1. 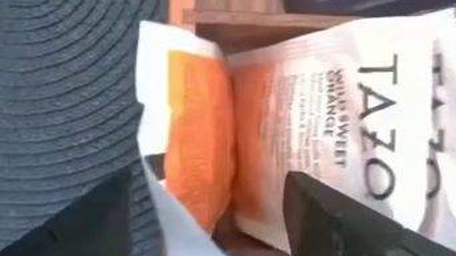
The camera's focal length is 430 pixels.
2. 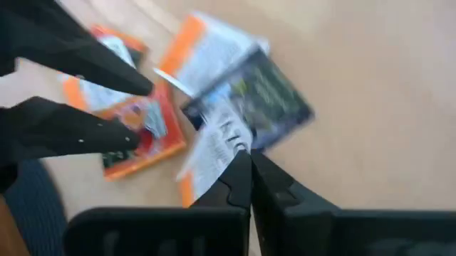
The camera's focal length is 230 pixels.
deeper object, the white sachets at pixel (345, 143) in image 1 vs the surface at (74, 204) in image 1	The white sachets at pixel (345, 143) in image 1
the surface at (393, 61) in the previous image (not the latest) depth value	11 centimeters
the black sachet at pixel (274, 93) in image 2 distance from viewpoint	17 centimeters
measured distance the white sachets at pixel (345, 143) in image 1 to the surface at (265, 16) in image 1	5 centimeters
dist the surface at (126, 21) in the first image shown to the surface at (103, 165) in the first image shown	6 centimeters
